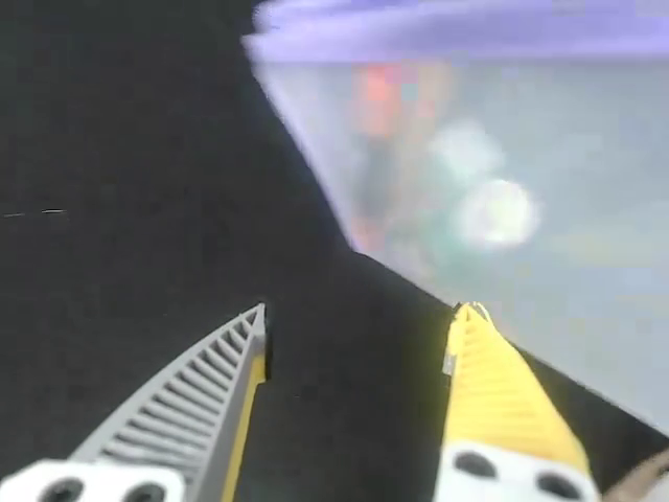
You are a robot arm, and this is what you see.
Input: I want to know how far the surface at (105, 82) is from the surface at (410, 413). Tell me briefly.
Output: The real-world distance between the surface at (105, 82) and the surface at (410, 413) is approximately 26.1cm.
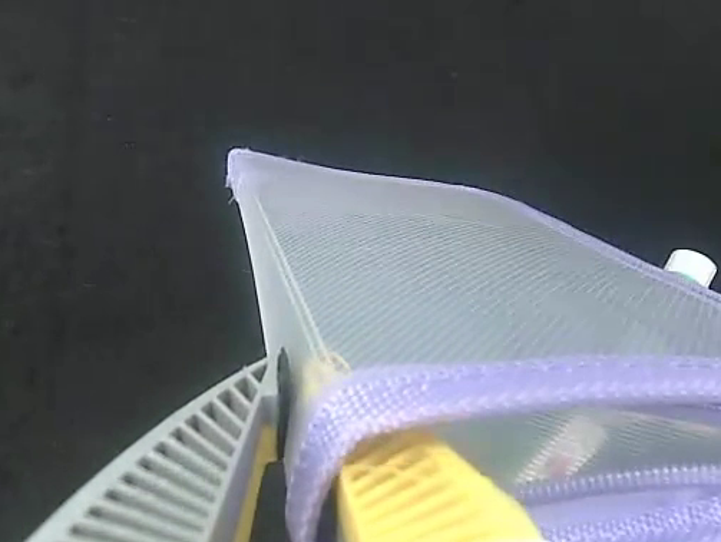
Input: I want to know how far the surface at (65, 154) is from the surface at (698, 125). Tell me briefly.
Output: The real-world distance between the surface at (65, 154) and the surface at (698, 125) is approximately 30.6cm.
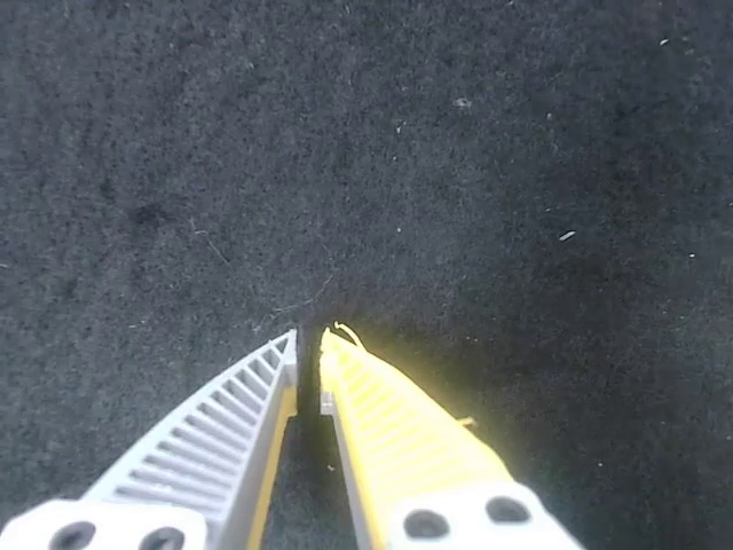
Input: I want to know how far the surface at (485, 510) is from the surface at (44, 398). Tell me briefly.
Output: The real-world distance between the surface at (485, 510) and the surface at (44, 398) is approximately 13.2cm.
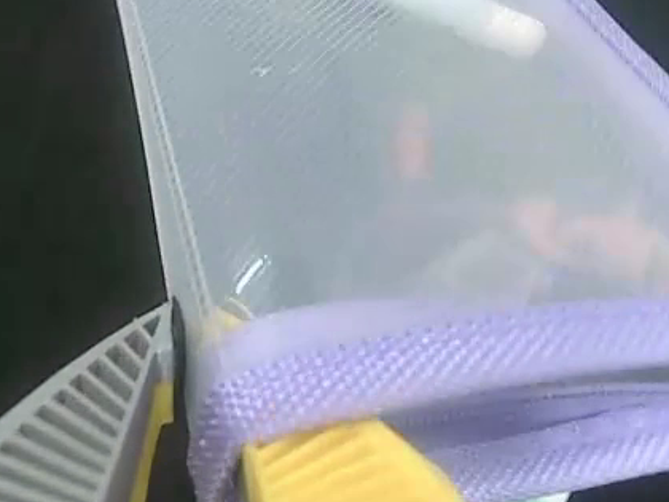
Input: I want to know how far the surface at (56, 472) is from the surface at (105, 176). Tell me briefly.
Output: The real-world distance between the surface at (56, 472) and the surface at (105, 176) is approximately 15.4cm.
